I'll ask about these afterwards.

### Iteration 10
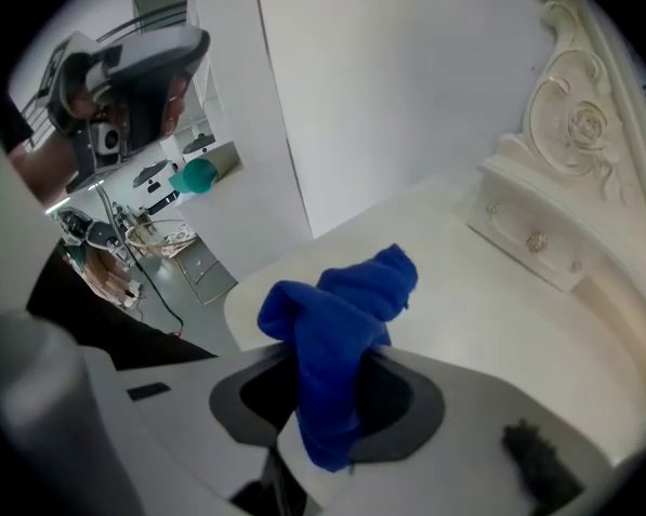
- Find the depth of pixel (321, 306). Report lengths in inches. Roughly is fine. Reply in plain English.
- Its depth is about 3 inches.
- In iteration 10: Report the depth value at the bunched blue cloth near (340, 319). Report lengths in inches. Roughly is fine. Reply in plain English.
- 3 inches or so.
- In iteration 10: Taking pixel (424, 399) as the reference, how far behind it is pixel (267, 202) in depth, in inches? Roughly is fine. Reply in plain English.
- Something like 32 inches.

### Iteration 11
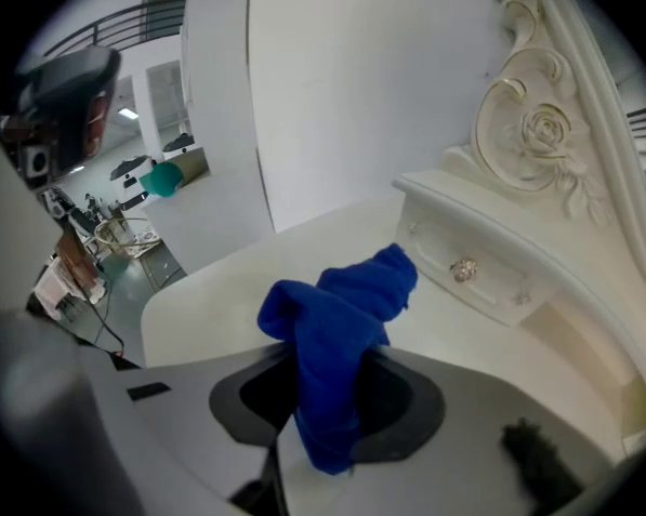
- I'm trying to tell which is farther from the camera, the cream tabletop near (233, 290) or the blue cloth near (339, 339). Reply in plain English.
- The cream tabletop is the more distant one.
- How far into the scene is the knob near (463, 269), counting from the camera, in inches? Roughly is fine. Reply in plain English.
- The camera is 4 inches from the knob near (463, 269).
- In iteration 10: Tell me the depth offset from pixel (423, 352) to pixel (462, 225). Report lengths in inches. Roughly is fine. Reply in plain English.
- 3 inches.
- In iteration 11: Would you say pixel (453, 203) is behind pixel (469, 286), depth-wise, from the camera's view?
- No
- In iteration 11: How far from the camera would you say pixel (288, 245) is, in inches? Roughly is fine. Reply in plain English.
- Roughly 8 inches from the viewpoint.
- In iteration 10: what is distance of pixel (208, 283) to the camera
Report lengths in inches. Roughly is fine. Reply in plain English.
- Roughly 51 inches from the viewpoint.
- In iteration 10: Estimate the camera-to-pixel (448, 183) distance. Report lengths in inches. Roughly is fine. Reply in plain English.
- The depth is 11 inches.
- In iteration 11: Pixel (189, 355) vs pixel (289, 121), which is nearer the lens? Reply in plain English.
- The closer one is pixel (189, 355).
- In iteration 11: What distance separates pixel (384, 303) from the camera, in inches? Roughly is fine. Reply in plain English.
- That's 4 inches.
